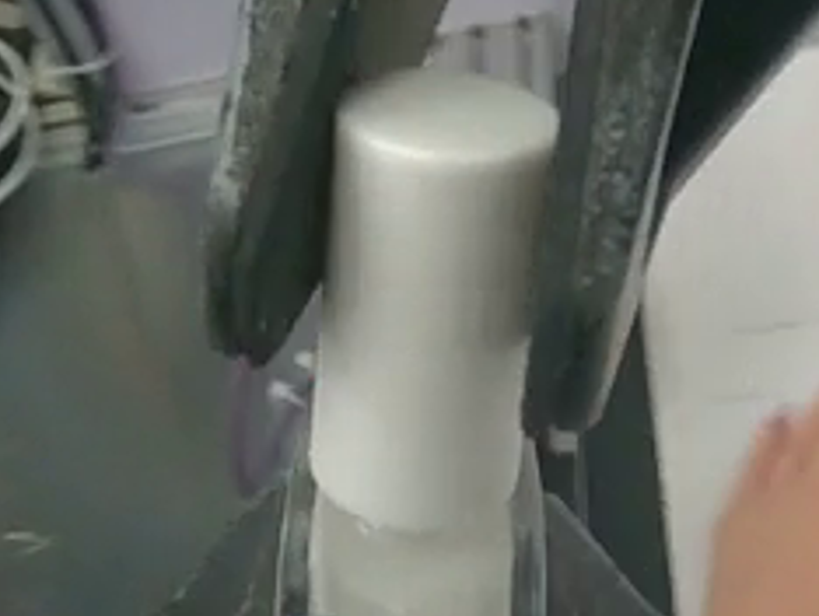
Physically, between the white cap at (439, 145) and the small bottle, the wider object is the small bottle.
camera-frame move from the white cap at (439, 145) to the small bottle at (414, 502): 0.2 cm to the left, 2.5 cm down and 1.3 cm forward
